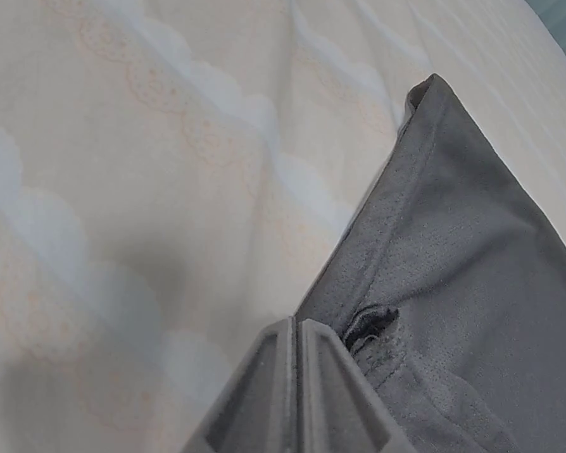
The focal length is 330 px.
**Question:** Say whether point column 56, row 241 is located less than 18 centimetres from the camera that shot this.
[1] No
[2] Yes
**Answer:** [2] Yes

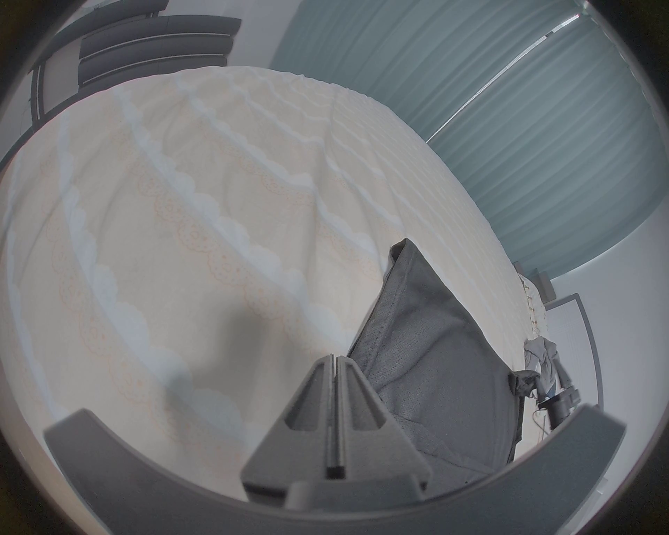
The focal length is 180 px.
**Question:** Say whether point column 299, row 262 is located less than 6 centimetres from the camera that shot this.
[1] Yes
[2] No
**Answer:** [2] No

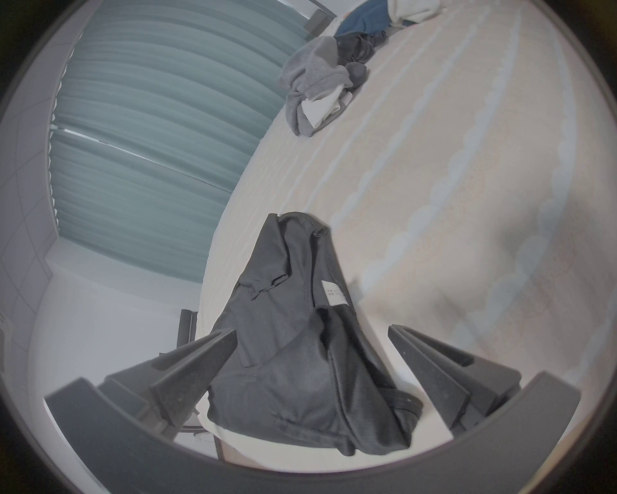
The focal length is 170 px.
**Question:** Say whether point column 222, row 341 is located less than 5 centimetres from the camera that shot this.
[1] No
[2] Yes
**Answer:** [1] No

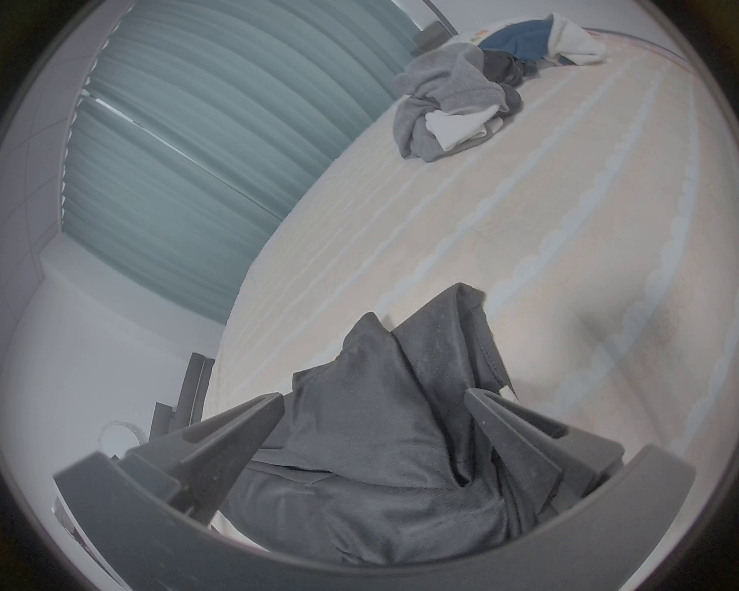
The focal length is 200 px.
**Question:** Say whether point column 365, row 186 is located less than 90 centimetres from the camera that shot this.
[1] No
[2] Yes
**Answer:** [2] Yes

